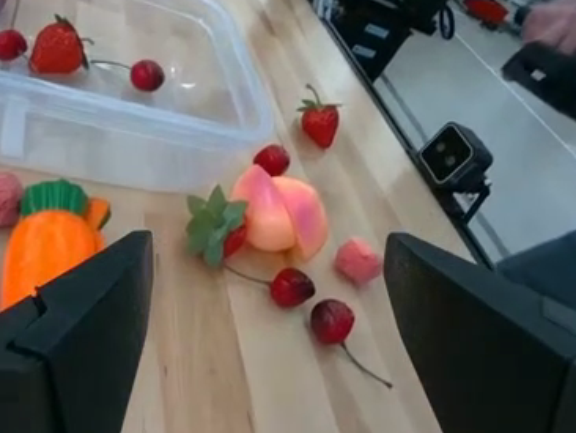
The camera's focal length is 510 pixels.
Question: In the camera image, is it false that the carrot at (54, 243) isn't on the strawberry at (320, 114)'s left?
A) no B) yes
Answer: B

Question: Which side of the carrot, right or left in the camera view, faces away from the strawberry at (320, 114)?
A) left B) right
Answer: A

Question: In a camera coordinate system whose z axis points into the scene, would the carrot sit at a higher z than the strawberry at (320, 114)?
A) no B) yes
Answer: A

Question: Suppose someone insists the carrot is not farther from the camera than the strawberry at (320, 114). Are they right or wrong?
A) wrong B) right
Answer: B

